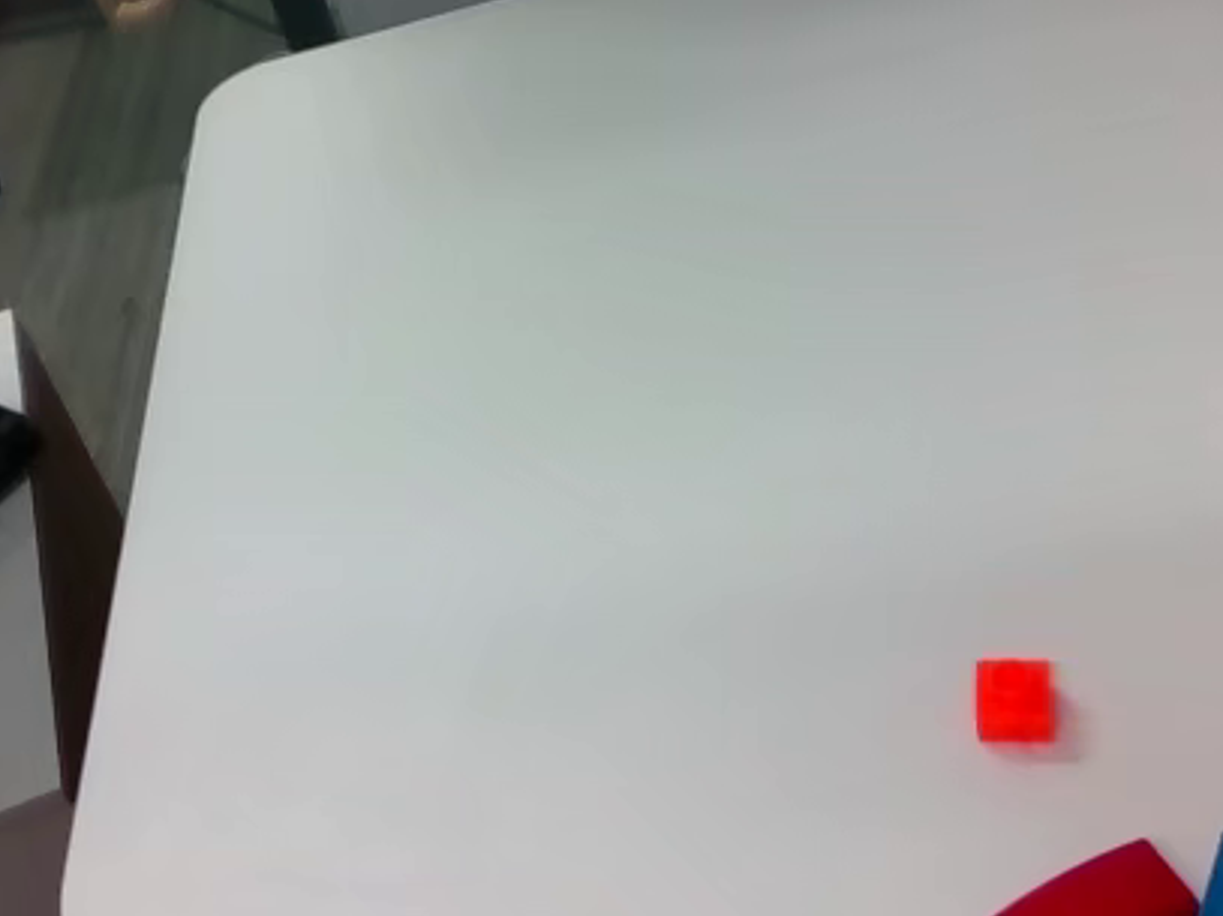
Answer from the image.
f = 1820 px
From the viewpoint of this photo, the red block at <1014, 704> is 39.2 centimeters away.
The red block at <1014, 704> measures 1.6 centimeters across.
